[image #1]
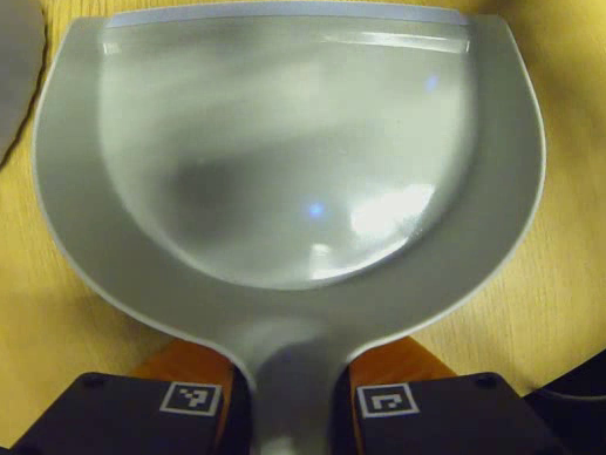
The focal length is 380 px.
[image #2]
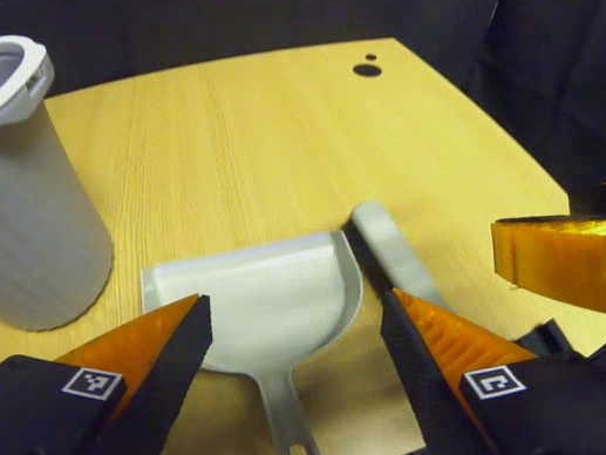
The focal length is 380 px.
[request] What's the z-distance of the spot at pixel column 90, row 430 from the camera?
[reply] 5.8 centimeters
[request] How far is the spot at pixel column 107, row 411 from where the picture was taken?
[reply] 6.8 centimeters
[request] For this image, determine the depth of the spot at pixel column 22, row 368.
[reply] 7.3 centimeters
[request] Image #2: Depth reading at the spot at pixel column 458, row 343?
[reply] 10.8 centimeters
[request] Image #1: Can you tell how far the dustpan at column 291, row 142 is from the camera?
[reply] 16.4 centimeters
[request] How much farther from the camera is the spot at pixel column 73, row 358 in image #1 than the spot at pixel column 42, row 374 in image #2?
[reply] 11.1 centimeters
